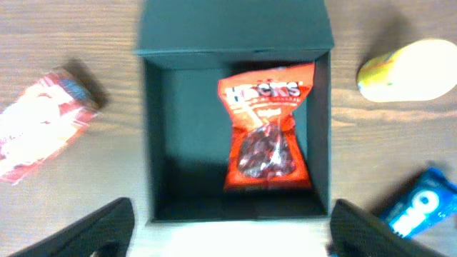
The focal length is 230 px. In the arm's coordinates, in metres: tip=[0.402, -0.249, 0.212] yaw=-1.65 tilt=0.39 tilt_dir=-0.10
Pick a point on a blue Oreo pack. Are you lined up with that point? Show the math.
Blue Oreo pack: at (427, 204)
Where the gripper would land: (227, 143)
Gap right in the image ≈ 0.244 m
Gap up in the image ≈ -0.068 m
Image right, in the arm's axes = (cos(yaw), sin(yaw)) = (cos(-1.65), sin(-1.65)) = (-0.079, -0.997)
Image up, in the arm's axes = (-sin(yaw), cos(yaw)) = (0.997, -0.079)
Move = gap right × image right + gap up × image up = 0.244 × (-0.079, -0.997) + (-0.068) × (0.997, -0.079) = (-0.087, -0.238) m
Target = tip + move = (0.402, -0.249) + (-0.087, -0.238) = (0.315, -0.487) m
Distance to move = √((-0.087)² + (-0.238)²) = 0.253 m
Lined up (within 0.02 m)? 0.253 ≥ 0.02, so no
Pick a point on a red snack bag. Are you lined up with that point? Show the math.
Red snack bag: at (262, 95)
Where the gripper would land: (227, 143)
Gap right in the image ≈ 0.038 m
Gap up in the image ≈ 0.061 m
Image right, in the arm's axes = (cos(yaw), sin(yaw)) = (cos(-1.65), sin(-1.65)) = (-0.079, -0.997)
Image up, in the arm's axes = (-sin(yaw), cos(yaw)) = (0.997, -0.079)
Move = gap right × image right + gap up × image up = 0.038 × (-0.079, -0.997) + 0.061 × (0.997, -0.079) = (0.058, -0.043) m
Target = tip + move = (0.402, -0.249) + (0.058, -0.043) = (0.460, -0.292) m
Distance to move = √(0.058² + (-0.043)²) = 0.072 m
Lined up (within 0.02 m)? 0.072 ≥ 0.02, so no
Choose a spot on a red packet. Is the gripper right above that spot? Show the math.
Red packet: at (45, 118)
Where the gripper would land: (227, 143)
Gap right in the image ≈ -0.221 m
Gap up in the image ≈ 0.031 m
Image right, in the arm's axes = (cos(yaw), sin(yaw)) = (cos(-1.65), sin(-1.65)) = (-0.079, -0.997)
Image up, in the arm's axes = (-sin(yaw), cos(yaw)) = (0.997, -0.079)
Move = gap right × image right + gap up × image up = -0.221 × (-0.079, -0.997) + 0.031 × (0.997, -0.079) = (0.048, 0.218) m
Target = tip + move = (0.402, -0.249) + (0.048, 0.218) = (0.450, -0.031) m
Distance to move = √(0.048² + 0.218²) = 0.223 m
Lined up (within 0.02 m)? 0.223 ≥ 0.02, so no
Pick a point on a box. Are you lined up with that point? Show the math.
Box: at (211, 39)
Where the gripper would land: (227, 143)
Gap right in the image ≈ -0.018 m
Gap up in the image ≈ 0.114 m
Image right, in the arm's axes = (cos(yaw), sin(yaw)) = (cos(-1.65), sin(-1.65)) = (-0.079, -0.997)
Image up, in the arm's axes = (-sin(yaw), cos(yaw)) = (0.997, -0.079)
Move = gap right × image right + gap up × image up = -0.018 × (-0.079, -0.997) + 0.114 × (0.997, -0.079) = (0.115, 0.009) m
Target = tip + move = (0.402, -0.249) + (0.115, 0.009) = (0.517, -0.240) m
Distance to move = √(0.115² + 0.009²) = 0.115 m
Lined up (within 0.02 m)? 0.115 ≥ 0.02, so no
